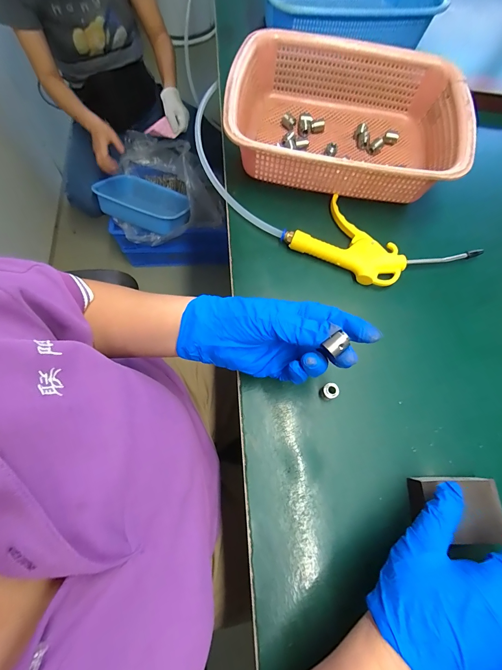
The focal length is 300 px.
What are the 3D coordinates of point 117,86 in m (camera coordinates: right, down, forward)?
(-0.460, -0.853, 1.048)

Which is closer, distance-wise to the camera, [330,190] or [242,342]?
[242,342]

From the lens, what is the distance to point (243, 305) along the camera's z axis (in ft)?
0.836

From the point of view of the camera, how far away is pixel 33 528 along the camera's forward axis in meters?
0.145

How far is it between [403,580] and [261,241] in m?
0.344

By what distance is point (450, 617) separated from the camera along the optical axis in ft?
0.619

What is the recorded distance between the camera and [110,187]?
1078mm

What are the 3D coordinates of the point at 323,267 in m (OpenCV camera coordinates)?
(0.089, -0.082, 0.374)

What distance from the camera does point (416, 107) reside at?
0.440 meters

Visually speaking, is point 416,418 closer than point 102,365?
No

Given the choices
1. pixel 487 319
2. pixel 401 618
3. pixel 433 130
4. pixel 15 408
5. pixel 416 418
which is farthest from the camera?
pixel 433 130

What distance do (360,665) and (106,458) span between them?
0.213 m

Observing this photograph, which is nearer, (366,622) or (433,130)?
(366,622)

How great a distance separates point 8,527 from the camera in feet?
0.461

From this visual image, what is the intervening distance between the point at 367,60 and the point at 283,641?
2.153 ft

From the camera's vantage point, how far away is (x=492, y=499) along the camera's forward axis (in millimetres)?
266

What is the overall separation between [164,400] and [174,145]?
1.026m

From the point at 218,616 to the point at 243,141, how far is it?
22.43 inches

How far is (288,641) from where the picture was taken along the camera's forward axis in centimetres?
24.9

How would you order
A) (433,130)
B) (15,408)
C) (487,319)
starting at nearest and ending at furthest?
(15,408), (487,319), (433,130)

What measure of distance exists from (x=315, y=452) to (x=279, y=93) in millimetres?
493

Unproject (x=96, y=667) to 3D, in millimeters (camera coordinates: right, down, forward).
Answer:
(-83, 178, 163)

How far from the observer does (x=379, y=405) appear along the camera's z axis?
32.0cm
